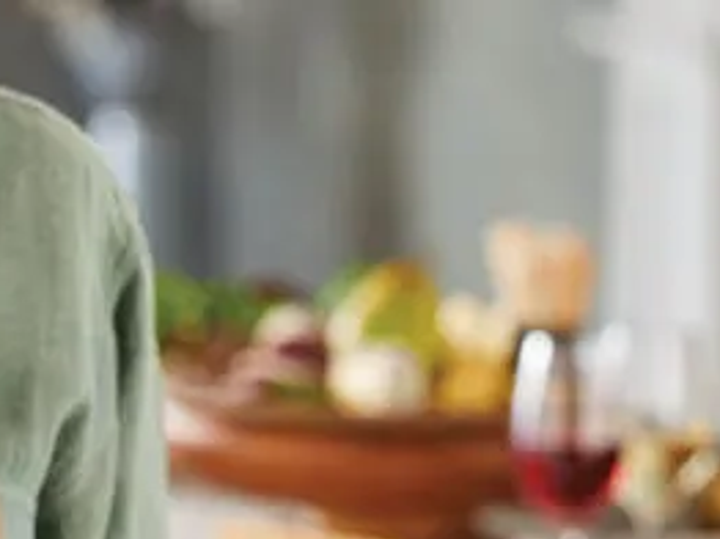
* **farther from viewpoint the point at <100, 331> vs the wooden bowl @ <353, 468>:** The wooden bowl @ <353, 468>
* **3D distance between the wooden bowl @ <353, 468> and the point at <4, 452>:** 1.4 meters
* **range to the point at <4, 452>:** 2.2 meters
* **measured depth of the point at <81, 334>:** 2.2 meters
